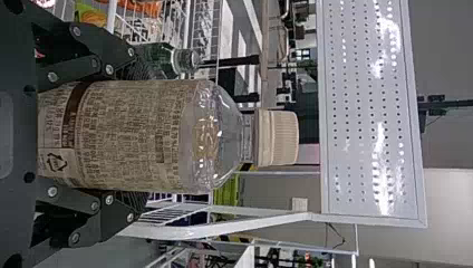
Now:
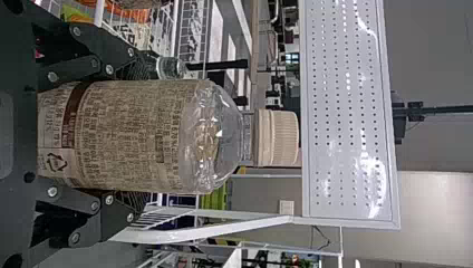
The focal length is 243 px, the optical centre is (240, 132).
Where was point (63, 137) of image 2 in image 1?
moved
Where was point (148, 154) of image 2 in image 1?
moved
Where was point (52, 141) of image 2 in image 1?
moved
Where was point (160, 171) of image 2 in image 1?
moved
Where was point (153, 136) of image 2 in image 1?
moved
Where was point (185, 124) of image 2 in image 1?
moved
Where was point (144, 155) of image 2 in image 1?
moved
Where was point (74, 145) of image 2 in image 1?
moved
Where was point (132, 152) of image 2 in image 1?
moved
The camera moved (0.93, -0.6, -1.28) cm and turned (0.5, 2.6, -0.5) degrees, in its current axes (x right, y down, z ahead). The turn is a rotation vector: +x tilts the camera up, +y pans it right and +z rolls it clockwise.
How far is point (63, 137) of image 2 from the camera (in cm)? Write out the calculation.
Same point in image 1: it moved, so can't triangulate
Estimated depth ≈ 10.4 cm
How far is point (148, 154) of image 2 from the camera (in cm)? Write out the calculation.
Same point in image 1: it moved, so can't triangulate
Estimated depth ≈ 10.0 cm
